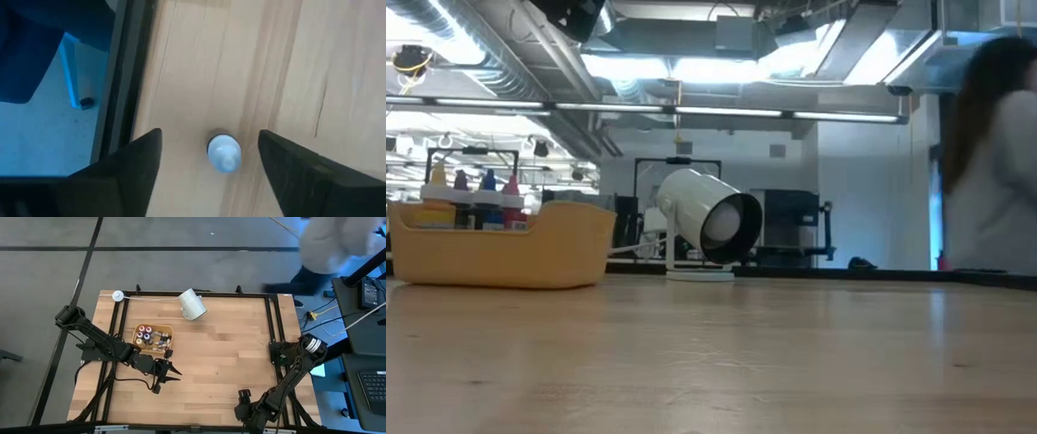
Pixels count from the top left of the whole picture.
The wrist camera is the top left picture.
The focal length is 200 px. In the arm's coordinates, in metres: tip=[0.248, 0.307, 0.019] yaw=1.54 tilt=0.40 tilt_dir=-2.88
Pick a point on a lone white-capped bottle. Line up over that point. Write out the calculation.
Lone white-capped bottle: pixel (224, 153)
Spot straight below the gripper: (212, 137)
Gap right in the image ≈ 0.007 m
Gap up in the image ≈ -0.006 m
Image right, in the arm's axes = (cos(yaw), sin(yaw)) = (cos(1.54), sin(1.54)) = (0.031, 1.000)
Image up, in the arm's axes = (-sin(yaw), cos(yaw)) = (-1.000, 0.031)
Move = gap right × image right + gap up × image up = 0.007 × (0.031, 1.000) + (-0.006) × (-1.000, 0.031) = (0.006, 0.007) m
Target = tip + move = (0.248, 0.307) + (0.006, 0.007) = (0.254, 0.314) m
Distance to move = √(0.006² + 0.007²) = 0.009 m
Lined up already (within 0.02 m)? 0.009 < 0.02, so yes
